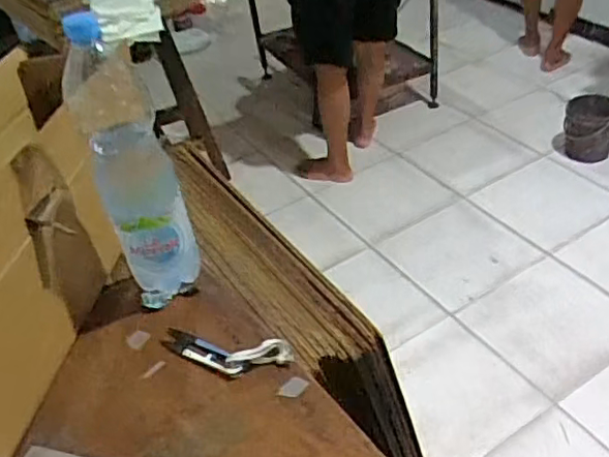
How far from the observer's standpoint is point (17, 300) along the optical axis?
28.52 inches

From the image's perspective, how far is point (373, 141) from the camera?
250.3 cm

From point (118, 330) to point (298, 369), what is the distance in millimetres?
234

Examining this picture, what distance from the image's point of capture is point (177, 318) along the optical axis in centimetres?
79.2

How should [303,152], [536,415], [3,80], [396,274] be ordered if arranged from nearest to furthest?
[3,80]
[536,415]
[396,274]
[303,152]

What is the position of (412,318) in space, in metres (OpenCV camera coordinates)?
(0.317, 0.267, 1.835)

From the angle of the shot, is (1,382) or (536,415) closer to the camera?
(1,382)

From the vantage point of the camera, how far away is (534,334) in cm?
168.6

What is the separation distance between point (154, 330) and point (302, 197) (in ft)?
5.316

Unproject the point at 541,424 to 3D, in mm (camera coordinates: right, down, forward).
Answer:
(574, 476, 1469)

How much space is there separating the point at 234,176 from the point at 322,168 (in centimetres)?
36.3

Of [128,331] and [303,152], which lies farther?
[303,152]

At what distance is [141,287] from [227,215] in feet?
0.661

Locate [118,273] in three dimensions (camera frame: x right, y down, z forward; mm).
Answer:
(-247, 61, 885)

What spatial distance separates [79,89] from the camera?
70.7 cm

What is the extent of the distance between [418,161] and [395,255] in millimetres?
468

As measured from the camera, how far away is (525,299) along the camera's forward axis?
1789 millimetres

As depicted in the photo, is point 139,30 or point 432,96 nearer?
point 139,30

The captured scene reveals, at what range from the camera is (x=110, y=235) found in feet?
2.856

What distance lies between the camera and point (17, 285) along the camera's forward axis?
2.375 ft

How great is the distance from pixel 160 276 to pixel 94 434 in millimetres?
213

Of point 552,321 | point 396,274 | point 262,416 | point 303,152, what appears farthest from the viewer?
point 303,152

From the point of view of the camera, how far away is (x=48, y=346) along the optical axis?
29.21 inches
